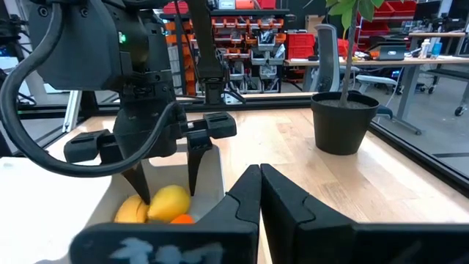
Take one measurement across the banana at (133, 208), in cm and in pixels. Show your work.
Actual size ≈ 3.2 cm
Edges: (119, 208), (147, 208)
Size in pixels = 147 - 119 = 28 px
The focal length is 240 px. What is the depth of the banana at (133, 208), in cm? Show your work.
Distance from the camera = focal length × actual size / size in pixels = 240 × 3.2 / 28 = 27.4 cm
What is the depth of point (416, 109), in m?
3.117
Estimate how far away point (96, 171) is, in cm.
14.7
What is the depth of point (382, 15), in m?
3.308
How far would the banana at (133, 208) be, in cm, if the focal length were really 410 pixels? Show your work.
Distance from the camera = focal length × actual size / size in pixels = 410 × 3.2 / 28 = 46.9 cm
